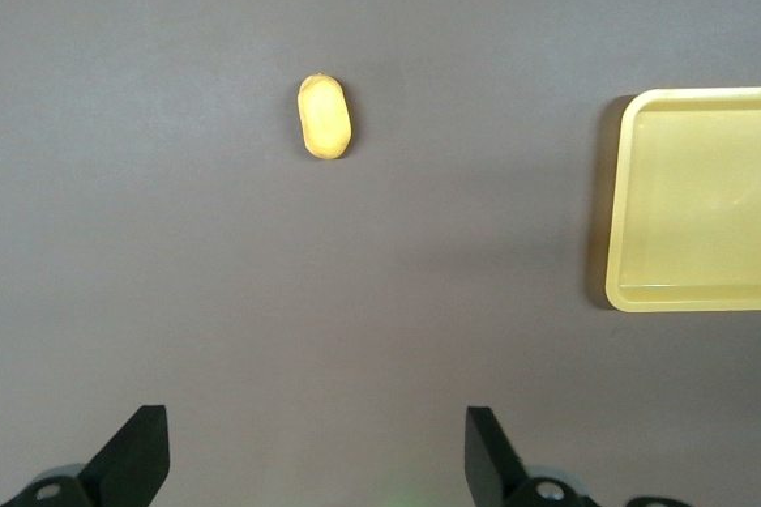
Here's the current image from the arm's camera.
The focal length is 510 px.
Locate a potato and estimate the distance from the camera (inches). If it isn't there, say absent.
column 323, row 118, 21.5 in

